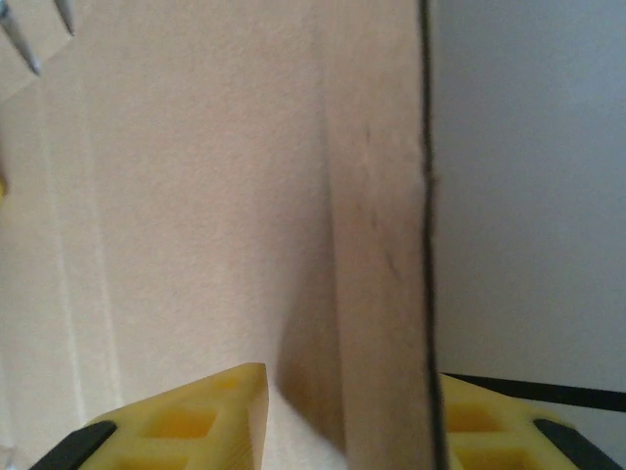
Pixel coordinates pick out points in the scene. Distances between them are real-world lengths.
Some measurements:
**What distance is there between pixel (45, 418) and pixel (67, 35)? Reply in plain English.**
Measured in 3D, the distance from pixel (45, 418) to pixel (67, 35) is 25 centimetres.

**What distance is there between pixel (559, 215) and pixel (554, 416)? Reply in plain English.**
Measured in 3D, the distance from pixel (559, 215) to pixel (554, 416) is 4 centimetres.

**What distance is there between pixel (34, 161) and pixel (497, 205)? Reply in plain English.**
Measured in 3D, the distance from pixel (34, 161) to pixel (497, 205) is 26 centimetres.

